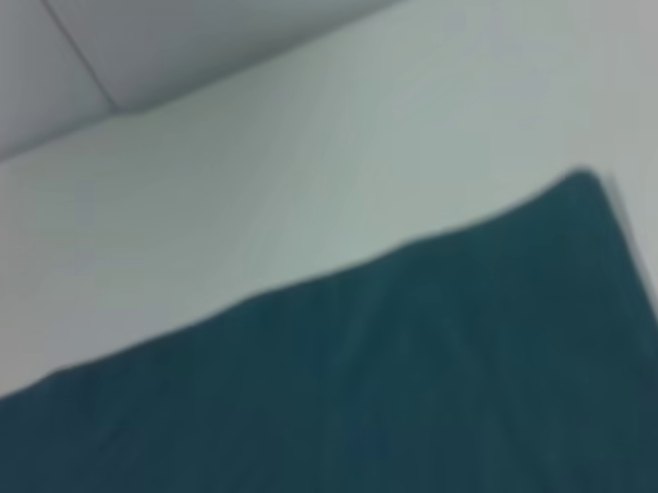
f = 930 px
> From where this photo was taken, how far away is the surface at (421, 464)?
Around 40.9 centimeters
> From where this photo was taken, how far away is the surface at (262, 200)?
Around 66.3 centimeters
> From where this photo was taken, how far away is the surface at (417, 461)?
Around 41.2 centimeters
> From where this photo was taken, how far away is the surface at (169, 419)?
Around 51.5 centimeters
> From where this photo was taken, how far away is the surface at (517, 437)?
Around 39.6 centimeters
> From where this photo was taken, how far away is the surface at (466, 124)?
Around 61.2 centimeters
